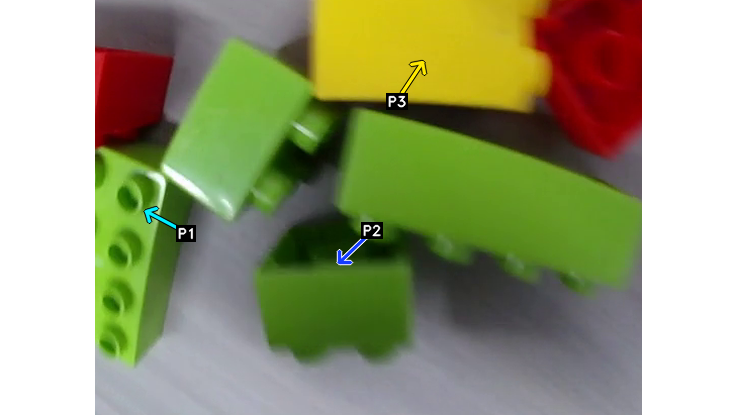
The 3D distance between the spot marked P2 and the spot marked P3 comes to 1.6 inches.
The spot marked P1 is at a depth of 3.7 inches.
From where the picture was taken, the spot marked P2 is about 3.3 inches away.
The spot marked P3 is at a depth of 2.7 inches.
